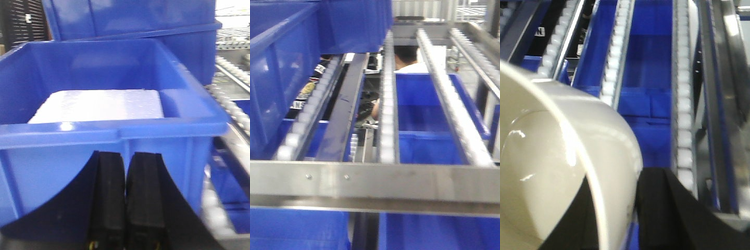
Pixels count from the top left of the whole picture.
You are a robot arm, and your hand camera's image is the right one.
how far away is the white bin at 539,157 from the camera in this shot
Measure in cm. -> It's roughly 16.7 cm from the lens.
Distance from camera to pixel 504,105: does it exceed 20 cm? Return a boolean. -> False
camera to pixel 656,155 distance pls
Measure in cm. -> Roughly 92.3 cm.
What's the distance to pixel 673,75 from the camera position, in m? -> Roughly 0.532 m.
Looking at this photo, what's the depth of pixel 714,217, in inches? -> Estimated at 3.0 in.
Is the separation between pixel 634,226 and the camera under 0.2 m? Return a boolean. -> True
